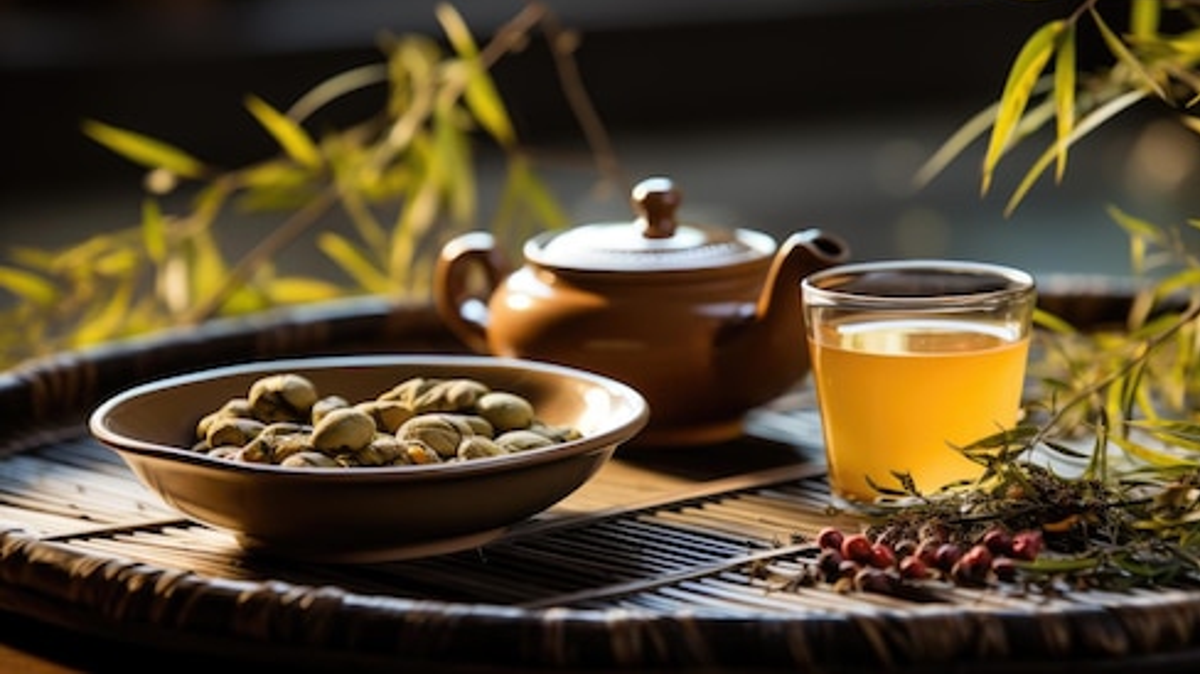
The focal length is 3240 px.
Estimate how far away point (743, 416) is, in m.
1.13
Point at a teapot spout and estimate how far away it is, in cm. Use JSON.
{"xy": [778, 323], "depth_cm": 110.3}
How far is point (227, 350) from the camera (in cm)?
125.6
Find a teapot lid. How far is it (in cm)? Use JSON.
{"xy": [650, 239], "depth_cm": 112.3}
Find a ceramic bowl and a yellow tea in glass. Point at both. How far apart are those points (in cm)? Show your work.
Ceramic bowl: at (370, 493), depth ≈ 93.0 cm
Yellow tea in glass: at (915, 367), depth ≈ 101.2 cm
Offset in the image plane ≈ 16.4 cm
Depth offset = 101.2 − 93.0 = 8.2 cm
Straight-line distance = √(offset in the image plane² + depth offset²) = √(16.4² + 8.2²) = 18.3 cm
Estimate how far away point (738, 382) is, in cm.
110.7
